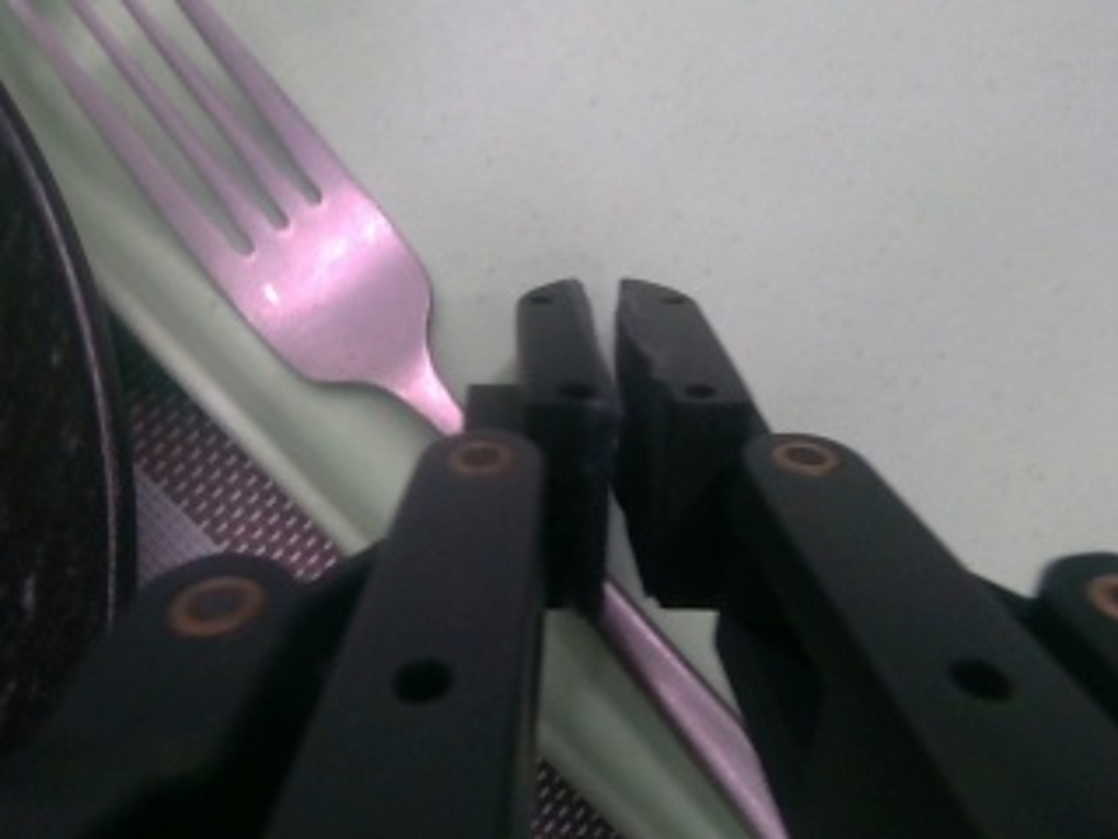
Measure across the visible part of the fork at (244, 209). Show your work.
Real size ≈ 2.4 cm
Opposite edges: (194, 252), (326, 143)
Apparent size = √((326 − 194)² + (252 − 143)²) = 171 px
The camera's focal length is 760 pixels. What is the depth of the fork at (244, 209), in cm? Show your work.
Depth = focal length × real size ÷ apparent size = 760 × 2.4 ÷ 171 = 10.7 cm
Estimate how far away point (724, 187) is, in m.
0.12
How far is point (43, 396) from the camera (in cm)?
8.3
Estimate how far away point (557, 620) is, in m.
0.10
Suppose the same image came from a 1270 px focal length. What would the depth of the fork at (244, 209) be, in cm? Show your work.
Depth = focal length × real size ÷ apparent size = 1270 × 2.4 ÷ 171 = 17.8 cm
